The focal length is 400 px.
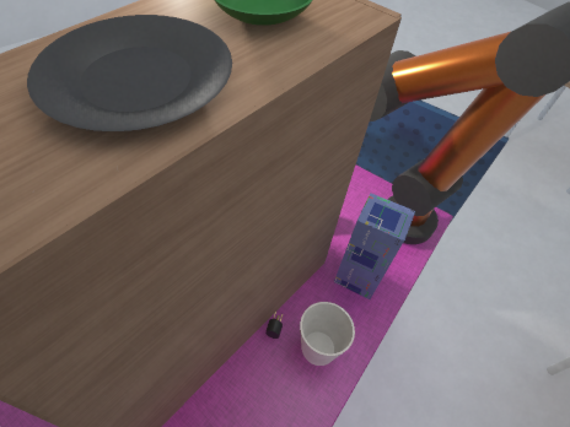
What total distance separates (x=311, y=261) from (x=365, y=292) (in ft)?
0.42

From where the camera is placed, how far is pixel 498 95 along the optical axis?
1.845 feet

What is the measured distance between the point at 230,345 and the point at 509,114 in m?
0.54

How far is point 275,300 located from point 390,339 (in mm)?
927

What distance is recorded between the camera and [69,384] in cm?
33.9

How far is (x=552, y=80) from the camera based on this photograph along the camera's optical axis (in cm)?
48.8

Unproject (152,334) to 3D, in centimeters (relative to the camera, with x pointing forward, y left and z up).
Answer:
(40.7, 13.6, -12.4)

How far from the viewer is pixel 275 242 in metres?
0.52

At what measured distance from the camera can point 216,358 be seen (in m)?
0.64

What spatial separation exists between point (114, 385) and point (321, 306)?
0.35 metres

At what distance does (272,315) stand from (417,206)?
0.34 m

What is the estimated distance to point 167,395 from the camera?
1.848 ft

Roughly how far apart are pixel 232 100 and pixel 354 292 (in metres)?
0.57

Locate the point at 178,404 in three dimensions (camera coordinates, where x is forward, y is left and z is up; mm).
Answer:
(631, 168, -300)

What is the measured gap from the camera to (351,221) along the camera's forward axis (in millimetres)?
894

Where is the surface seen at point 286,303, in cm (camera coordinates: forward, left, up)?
(76.9, -0.2, -17.1)

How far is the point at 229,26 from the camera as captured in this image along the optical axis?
0.38 m

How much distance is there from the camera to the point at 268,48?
359mm
